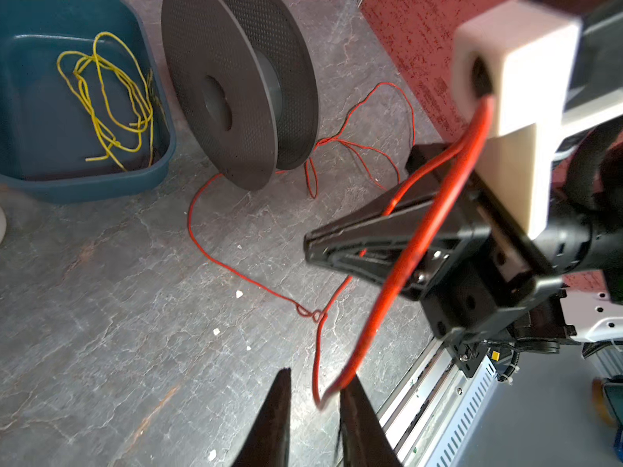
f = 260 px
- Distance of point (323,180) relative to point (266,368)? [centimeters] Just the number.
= 28
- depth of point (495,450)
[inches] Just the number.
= 17
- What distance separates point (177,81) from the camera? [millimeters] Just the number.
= 340
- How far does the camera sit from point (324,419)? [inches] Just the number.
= 13
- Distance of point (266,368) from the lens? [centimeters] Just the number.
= 33
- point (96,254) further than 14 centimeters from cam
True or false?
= True.
